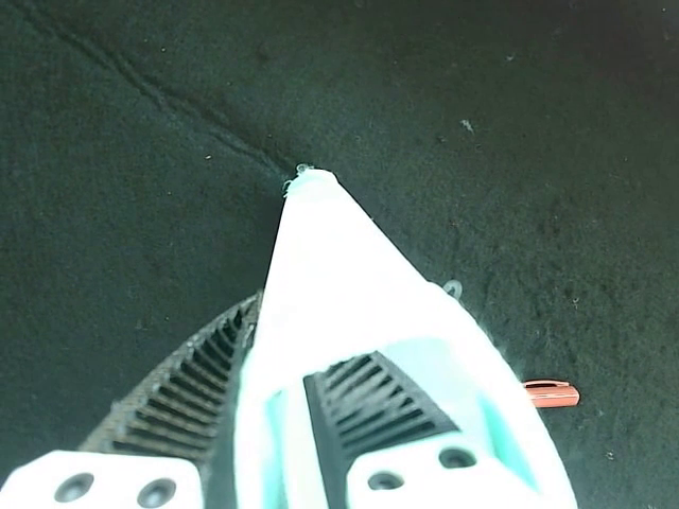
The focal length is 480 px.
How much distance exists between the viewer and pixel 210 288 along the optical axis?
25.2 cm

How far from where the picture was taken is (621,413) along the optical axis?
234 millimetres

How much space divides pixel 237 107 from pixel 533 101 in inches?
6.05

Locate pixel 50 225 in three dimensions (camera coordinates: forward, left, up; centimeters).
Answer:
(25.4, 14.5, 1.2)

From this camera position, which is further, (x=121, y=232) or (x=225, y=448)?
(x=121, y=232)

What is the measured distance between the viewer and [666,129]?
24.3 centimetres

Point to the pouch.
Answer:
(341, 264)

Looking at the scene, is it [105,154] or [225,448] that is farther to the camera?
[105,154]

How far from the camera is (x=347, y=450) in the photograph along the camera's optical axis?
0.283ft

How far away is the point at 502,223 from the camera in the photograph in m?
0.245

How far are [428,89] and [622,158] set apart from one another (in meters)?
0.103

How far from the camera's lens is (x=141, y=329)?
0.252 meters

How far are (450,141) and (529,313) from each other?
0.313 feet

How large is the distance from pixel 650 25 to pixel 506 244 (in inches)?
5.36

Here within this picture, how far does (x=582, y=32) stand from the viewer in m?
0.250

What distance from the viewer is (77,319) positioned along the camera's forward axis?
0.250 m

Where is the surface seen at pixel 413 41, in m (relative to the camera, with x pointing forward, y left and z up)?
(0.254, -0.045, 0.108)

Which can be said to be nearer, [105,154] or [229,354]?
[229,354]
